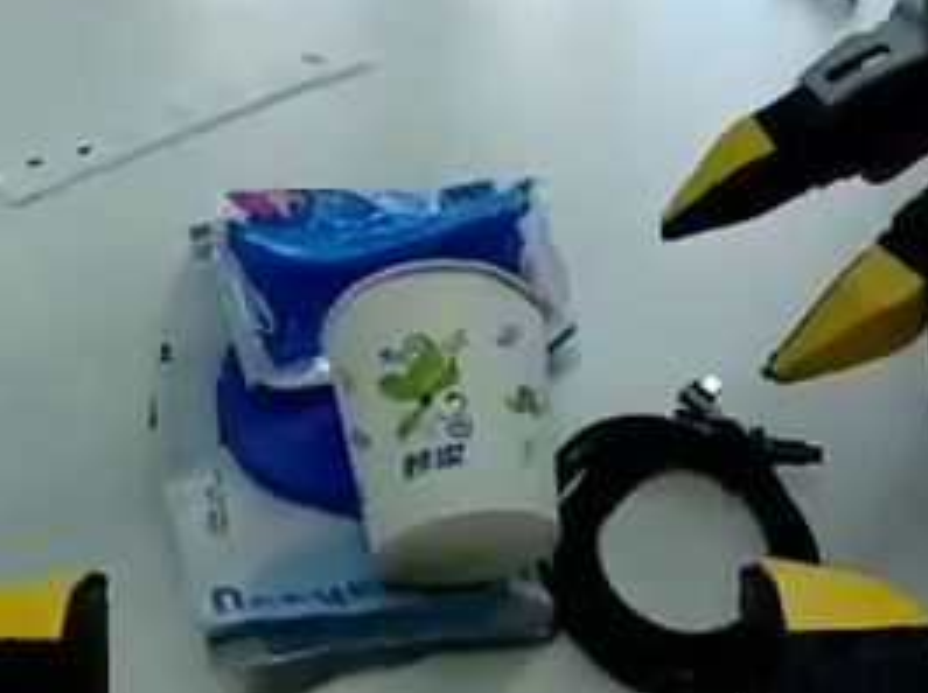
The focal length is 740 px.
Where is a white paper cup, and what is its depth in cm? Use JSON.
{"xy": [435, 348], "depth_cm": 20.8}
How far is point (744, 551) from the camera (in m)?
0.23
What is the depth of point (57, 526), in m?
0.23
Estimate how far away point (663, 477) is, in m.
0.26
